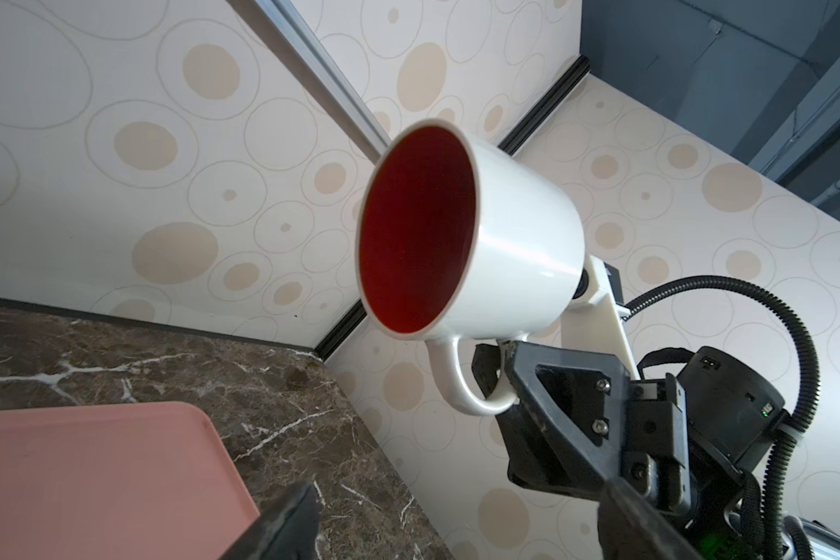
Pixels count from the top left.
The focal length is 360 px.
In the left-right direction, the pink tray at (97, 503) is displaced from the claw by 31 centimeters to the left.
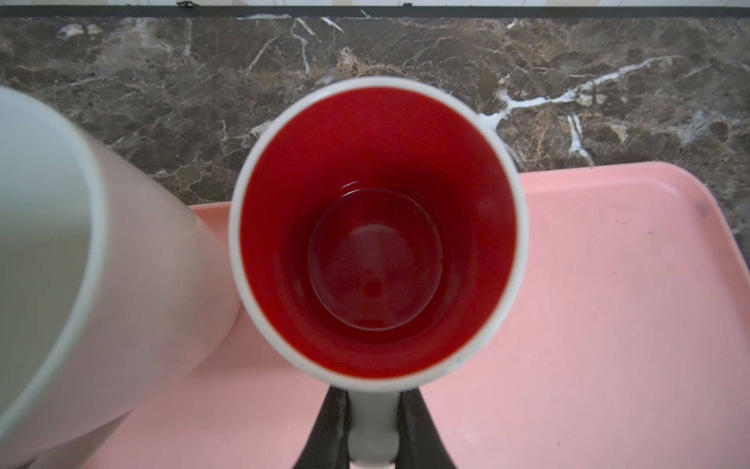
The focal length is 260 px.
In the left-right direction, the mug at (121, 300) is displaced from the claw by 5 centimeters to the left.
